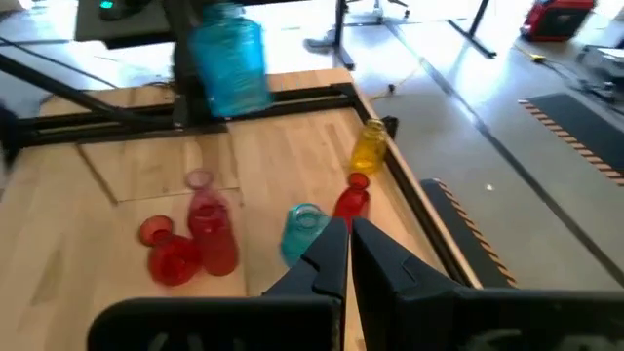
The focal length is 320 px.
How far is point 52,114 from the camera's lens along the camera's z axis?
702mm

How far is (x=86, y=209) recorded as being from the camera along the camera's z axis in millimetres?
557

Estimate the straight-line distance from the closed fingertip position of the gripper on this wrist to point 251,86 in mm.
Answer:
230

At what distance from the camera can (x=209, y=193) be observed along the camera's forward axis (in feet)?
1.404

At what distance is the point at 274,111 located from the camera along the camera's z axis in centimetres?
76.0

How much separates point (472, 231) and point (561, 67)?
224.6 cm

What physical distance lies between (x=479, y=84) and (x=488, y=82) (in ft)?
0.345

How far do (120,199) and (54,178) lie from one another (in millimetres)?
147

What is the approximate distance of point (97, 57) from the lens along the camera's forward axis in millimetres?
2337

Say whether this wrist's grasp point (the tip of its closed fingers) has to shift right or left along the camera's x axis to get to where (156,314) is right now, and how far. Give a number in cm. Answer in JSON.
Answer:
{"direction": "left", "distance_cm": 2.9}

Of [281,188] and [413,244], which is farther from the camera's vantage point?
[281,188]

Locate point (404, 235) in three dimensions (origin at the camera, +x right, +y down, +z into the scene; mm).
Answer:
(154, 107, 567)

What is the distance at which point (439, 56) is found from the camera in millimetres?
2809

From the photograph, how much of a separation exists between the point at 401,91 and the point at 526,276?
1498 millimetres

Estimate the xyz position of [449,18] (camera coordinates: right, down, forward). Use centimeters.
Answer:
(137.4, -164.9, 327.6)

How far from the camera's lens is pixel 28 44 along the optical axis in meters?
2.440

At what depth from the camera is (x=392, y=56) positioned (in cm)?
274.5

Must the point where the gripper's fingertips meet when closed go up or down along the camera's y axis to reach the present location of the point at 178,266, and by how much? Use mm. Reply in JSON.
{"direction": "down", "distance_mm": 100}

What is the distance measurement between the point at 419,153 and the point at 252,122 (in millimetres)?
1454

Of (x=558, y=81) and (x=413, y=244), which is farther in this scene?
(x=558, y=81)

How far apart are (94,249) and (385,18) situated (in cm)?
339.6

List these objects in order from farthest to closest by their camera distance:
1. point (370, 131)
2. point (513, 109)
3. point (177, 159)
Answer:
point (513, 109), point (177, 159), point (370, 131)

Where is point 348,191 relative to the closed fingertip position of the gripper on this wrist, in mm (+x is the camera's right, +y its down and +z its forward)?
(39, 7, 408)

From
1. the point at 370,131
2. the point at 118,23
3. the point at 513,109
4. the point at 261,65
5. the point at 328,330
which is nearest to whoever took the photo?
the point at 328,330

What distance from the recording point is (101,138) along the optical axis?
26.36 inches

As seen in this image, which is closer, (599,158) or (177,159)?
(177,159)

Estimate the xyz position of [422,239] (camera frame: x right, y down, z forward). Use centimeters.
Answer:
(18.6, 11.3, 56.3)
